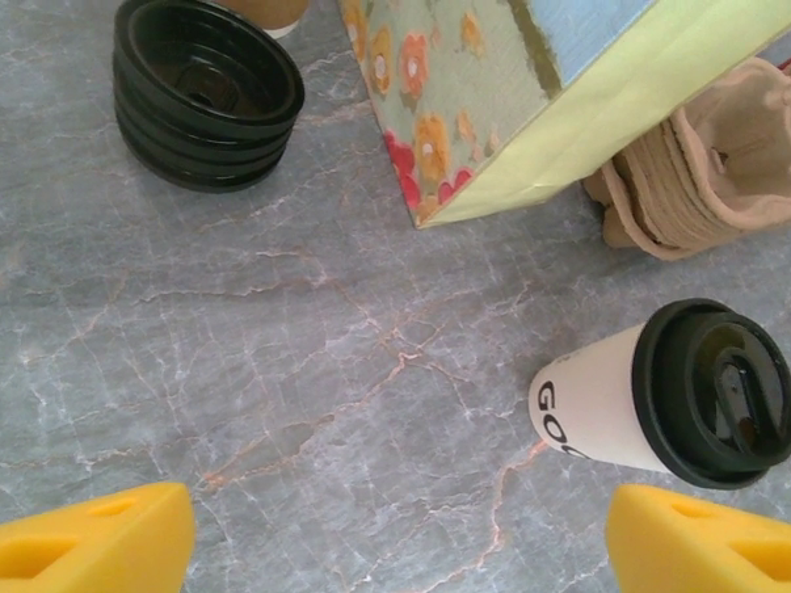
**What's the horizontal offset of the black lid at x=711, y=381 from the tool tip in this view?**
right: 0.138 meters

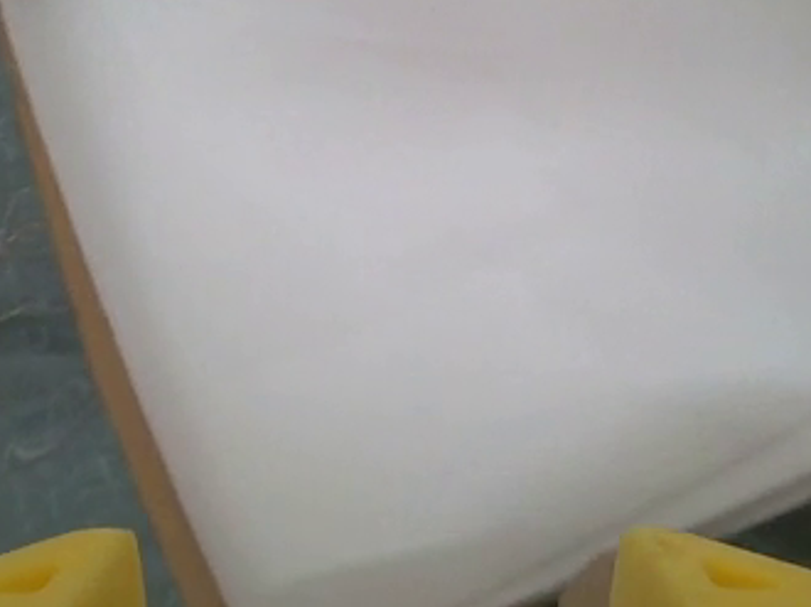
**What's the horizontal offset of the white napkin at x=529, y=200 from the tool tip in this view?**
right: 0.037 meters

